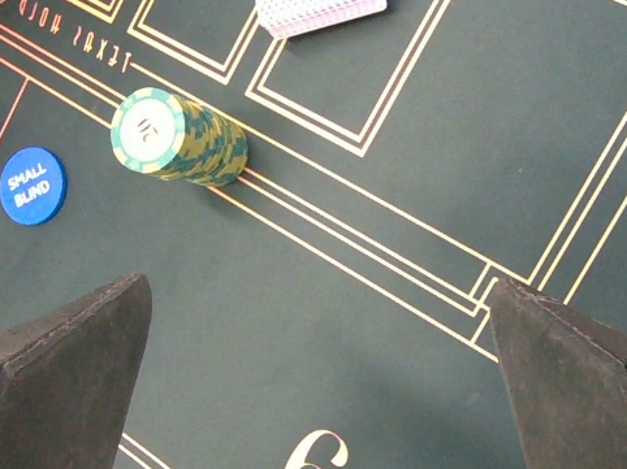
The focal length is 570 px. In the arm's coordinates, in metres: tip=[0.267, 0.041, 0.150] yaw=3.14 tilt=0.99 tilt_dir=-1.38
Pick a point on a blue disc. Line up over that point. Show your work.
Blue disc: pixel (33, 177)
Spot straight below the gripper: (404, 282)
Offset right in the image ≈ -0.230 m
Offset up in the image ≈ 0.065 m
Image right, in the arm's axes = (cos(yaw), sin(yaw)) = (cos(3.14), sin(3.14)) = (-1.000, 0.002)
Image up, in the arm's axes = (-sin(yaw), cos(yaw)) = (-0.002, -1.000)
Move = offset right · image right + offset up · image up = -0.230 · (-1.000, 0.002) + 0.065 · (-0.002, -1.000) = (0.230, -0.065) m
Goal = tip + move = (0.267, 0.041) + (0.230, -0.065) = (0.497, -0.024) m
Distance to move = √(0.230² + (-0.065)²) = 0.239 m
Lined up before moving (within 0.02 m)? 0.239 ≥ 0.02, so no
